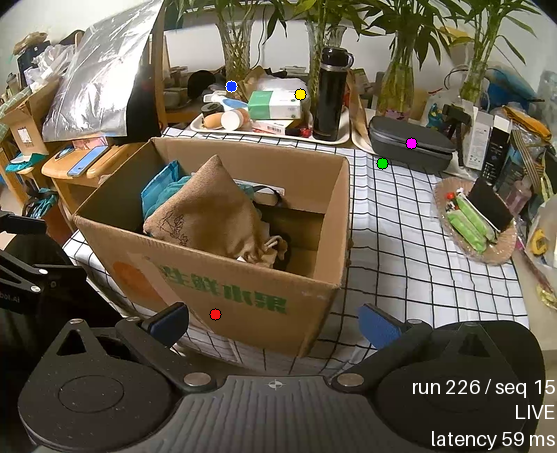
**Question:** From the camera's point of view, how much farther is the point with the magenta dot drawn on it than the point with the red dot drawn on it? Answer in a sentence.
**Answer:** Depth difference is 24.1 centimeters.

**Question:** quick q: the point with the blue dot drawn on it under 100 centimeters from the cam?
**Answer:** yes

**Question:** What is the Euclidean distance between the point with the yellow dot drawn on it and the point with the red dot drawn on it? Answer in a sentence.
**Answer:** It's about 58.3 centimeters.

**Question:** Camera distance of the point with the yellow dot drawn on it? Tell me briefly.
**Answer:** 59.4 centimeters or so.

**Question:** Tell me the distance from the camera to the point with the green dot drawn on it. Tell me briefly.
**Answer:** Depth: 55.8 centimeters.

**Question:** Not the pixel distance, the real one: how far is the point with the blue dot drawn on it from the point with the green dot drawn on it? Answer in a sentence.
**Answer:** I'd say 50.7 centimeters.

